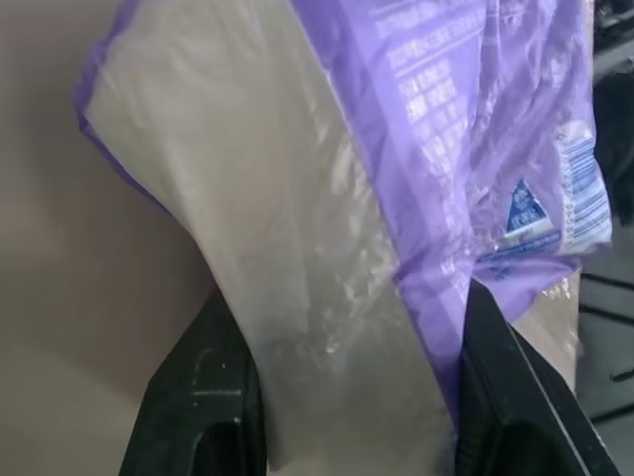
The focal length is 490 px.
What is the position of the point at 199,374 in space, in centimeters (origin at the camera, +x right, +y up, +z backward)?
(-1.5, -1.7, -6.1)

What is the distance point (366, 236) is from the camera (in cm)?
6.1

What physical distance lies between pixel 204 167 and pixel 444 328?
0.037 meters

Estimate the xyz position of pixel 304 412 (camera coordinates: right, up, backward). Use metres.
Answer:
(-0.002, -0.025, -0.069)

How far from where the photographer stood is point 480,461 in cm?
6.0

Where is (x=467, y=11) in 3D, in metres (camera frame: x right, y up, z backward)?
(0.024, 0.037, -0.081)

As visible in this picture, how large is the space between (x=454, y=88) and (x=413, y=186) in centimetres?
2.2

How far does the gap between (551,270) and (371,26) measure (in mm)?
97

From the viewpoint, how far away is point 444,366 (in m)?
0.063

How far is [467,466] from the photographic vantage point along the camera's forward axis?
0.062m

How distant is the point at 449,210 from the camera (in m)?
0.066

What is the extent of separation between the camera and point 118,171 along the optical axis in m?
0.074

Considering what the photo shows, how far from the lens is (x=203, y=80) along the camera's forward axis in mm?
62

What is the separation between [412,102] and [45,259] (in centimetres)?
6.0

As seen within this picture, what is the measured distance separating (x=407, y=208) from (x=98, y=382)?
0.173 feet

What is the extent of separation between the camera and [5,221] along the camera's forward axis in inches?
2.80

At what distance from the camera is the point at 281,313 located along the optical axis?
0.064 m

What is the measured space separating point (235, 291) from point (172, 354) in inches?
0.52
